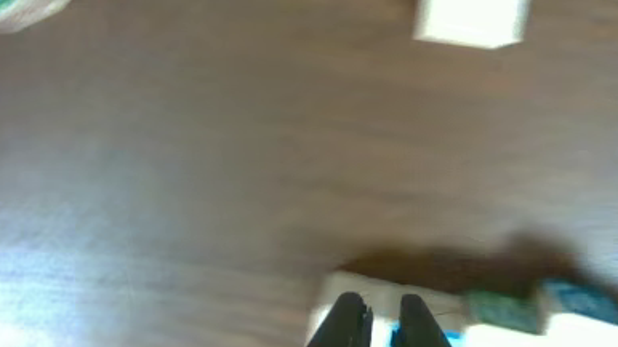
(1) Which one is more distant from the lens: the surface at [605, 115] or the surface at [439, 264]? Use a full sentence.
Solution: From the camera's viewpoint, the farther of the surface at [605, 115] and the surface at [439, 264] is the surface at [439, 264].
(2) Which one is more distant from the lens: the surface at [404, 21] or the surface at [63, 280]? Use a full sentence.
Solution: From the camera's viewpoint, the farther of the surface at [404, 21] and the surface at [63, 280] is the surface at [63, 280].
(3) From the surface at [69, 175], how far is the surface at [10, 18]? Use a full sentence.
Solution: Between the surface at [69, 175] and the surface at [10, 18], the distance is 2.9 inches.
